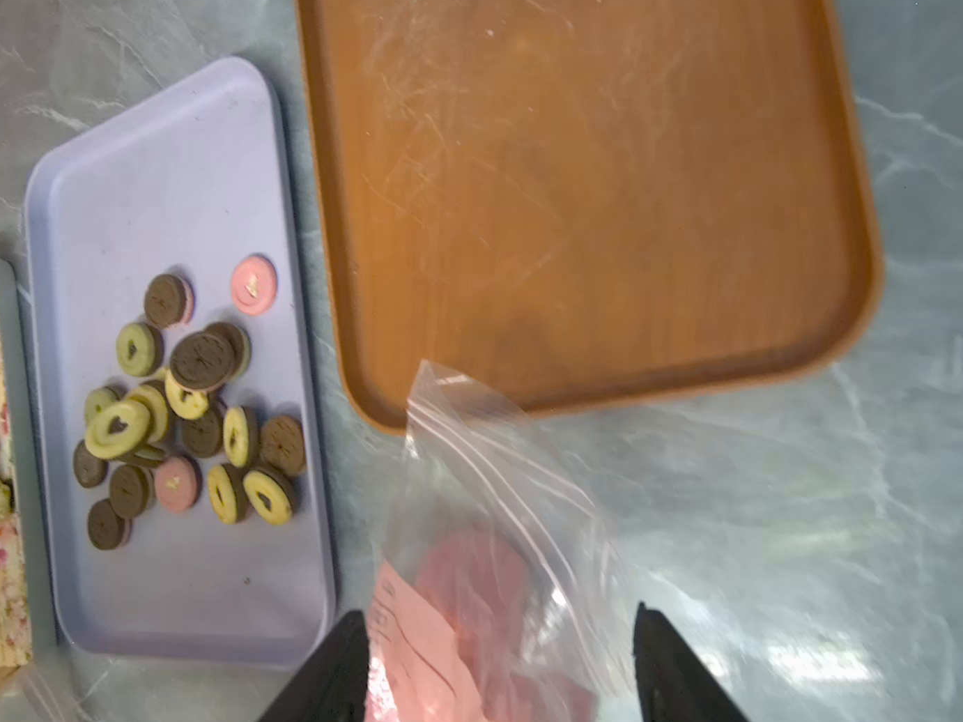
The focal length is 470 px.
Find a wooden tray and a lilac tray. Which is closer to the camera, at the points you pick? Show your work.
Wooden tray: at (598, 210), depth ≈ 19.8 cm
Lilac tray: at (162, 192), depth ≈ 29.2 cm
Comparison: 19.8 < 29.2
Closer to the camera: wooden tray
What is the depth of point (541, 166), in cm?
20.7
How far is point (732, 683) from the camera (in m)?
0.183
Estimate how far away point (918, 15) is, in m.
0.163
